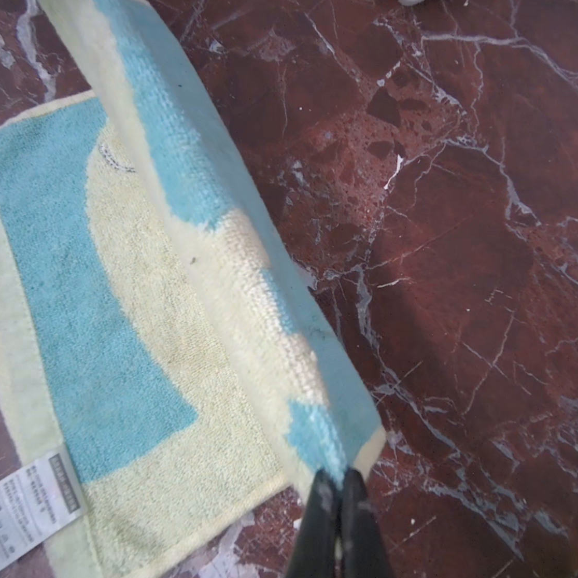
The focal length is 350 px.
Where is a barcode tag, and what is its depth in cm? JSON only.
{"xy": [33, 501], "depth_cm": 16.2}
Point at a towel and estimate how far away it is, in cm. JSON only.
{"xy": [165, 354], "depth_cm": 18.2}
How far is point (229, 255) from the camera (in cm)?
11.3
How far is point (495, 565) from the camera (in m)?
0.17
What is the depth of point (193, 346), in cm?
18.4
